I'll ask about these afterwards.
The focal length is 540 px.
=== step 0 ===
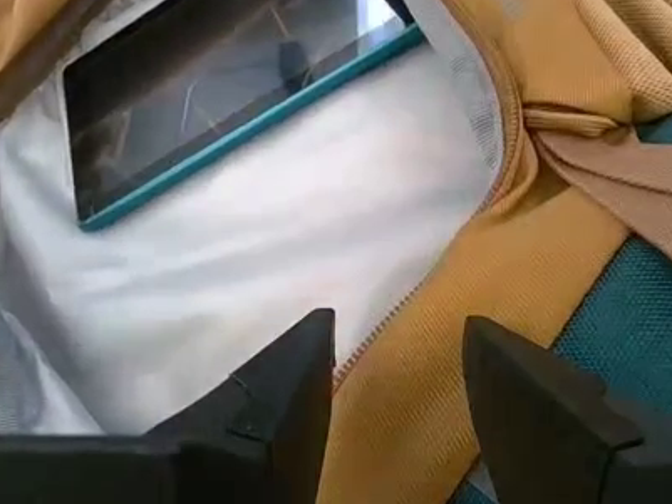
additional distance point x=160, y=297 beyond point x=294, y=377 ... 14 cm
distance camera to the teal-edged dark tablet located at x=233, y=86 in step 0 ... 24 cm
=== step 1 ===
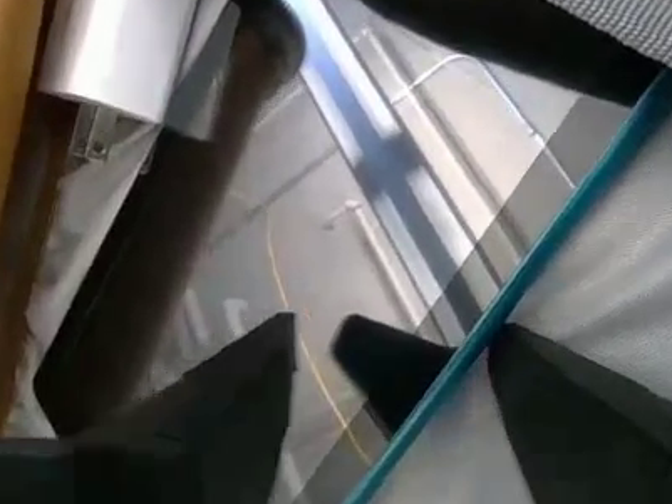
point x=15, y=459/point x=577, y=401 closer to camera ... point x=15, y=459
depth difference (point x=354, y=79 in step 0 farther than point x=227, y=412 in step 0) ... 15 cm
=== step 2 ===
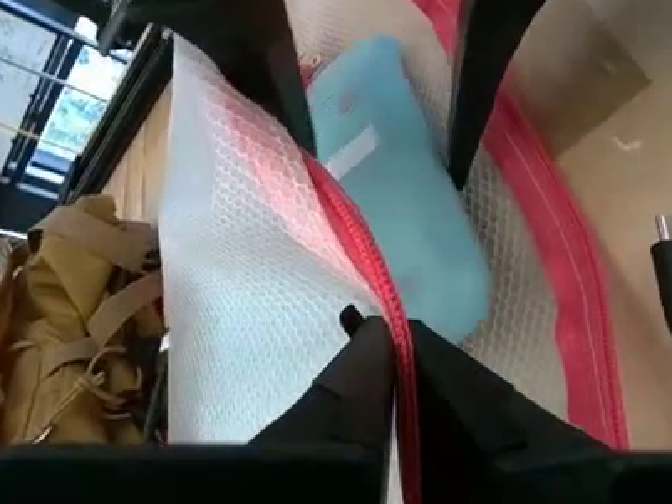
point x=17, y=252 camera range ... 38 cm
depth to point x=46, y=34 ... 339 cm
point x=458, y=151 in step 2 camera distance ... 18 cm
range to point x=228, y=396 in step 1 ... 7 cm
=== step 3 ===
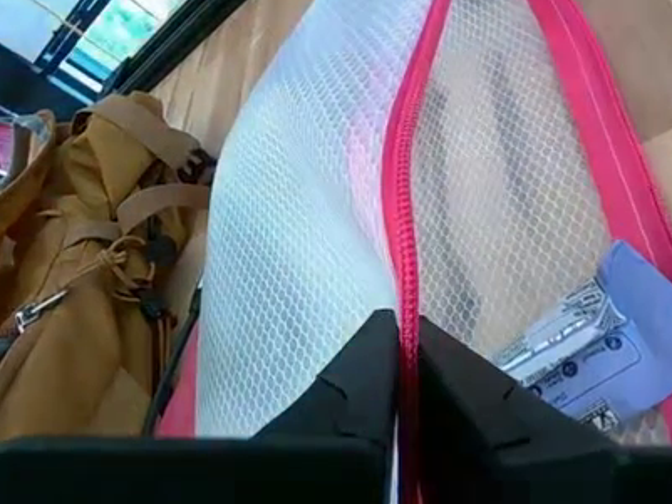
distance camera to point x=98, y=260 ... 29 cm
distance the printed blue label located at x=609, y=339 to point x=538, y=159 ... 8 cm
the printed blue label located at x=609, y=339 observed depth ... 14 cm
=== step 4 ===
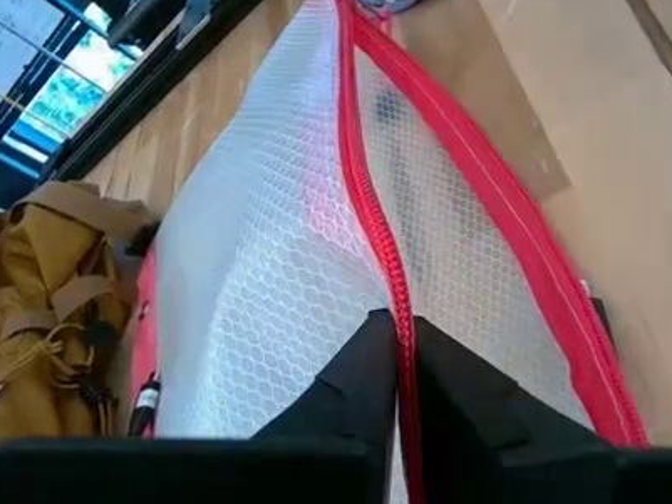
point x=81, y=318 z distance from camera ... 34 cm
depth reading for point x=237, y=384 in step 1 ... 7 cm
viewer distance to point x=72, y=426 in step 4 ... 29 cm
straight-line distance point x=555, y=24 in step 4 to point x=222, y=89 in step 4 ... 31 cm
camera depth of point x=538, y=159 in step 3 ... 20 cm
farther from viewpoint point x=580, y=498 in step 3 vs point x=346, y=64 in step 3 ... point x=346, y=64 in step 3
